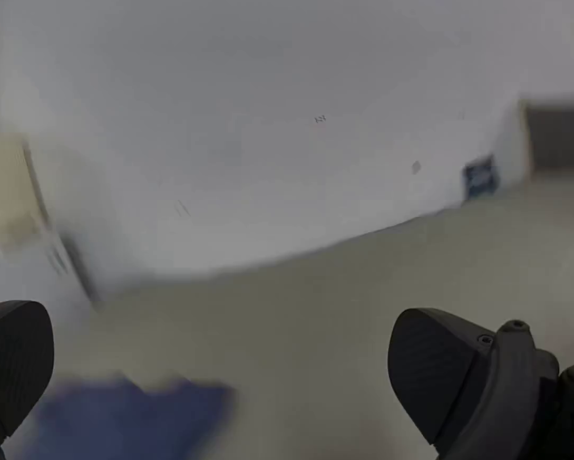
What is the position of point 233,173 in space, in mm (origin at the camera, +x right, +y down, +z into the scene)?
(-208, -222, 1149)

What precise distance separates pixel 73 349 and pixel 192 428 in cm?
57.5

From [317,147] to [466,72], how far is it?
719mm

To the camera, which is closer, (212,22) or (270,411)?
(270,411)

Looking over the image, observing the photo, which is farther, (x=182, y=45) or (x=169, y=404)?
(x=182, y=45)

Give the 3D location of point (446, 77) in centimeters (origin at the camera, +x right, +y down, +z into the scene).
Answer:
(67.3, -55.7, 100.0)

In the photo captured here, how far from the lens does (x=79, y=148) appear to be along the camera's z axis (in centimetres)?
112.9

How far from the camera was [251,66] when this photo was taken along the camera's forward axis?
1.008 m

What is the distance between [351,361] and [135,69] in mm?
1273

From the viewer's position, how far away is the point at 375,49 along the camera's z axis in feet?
3.197

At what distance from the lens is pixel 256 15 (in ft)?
3.068

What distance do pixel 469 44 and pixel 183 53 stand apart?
1.203 meters

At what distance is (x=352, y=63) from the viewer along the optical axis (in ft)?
3.267

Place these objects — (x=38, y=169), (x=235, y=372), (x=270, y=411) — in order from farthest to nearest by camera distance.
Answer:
(x=38, y=169) > (x=235, y=372) > (x=270, y=411)

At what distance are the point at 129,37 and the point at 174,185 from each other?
2.274 feet

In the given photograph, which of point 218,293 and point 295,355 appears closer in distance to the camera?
point 295,355

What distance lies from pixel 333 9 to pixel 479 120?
751 mm

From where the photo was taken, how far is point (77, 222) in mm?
1260

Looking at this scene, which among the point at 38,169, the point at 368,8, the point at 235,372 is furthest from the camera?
the point at 38,169

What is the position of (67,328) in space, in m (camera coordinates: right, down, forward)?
(-0.864, 0.463, 0.977)

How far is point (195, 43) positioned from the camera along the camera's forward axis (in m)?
0.973

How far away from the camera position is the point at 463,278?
27.01 inches

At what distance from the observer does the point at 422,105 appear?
1.041m
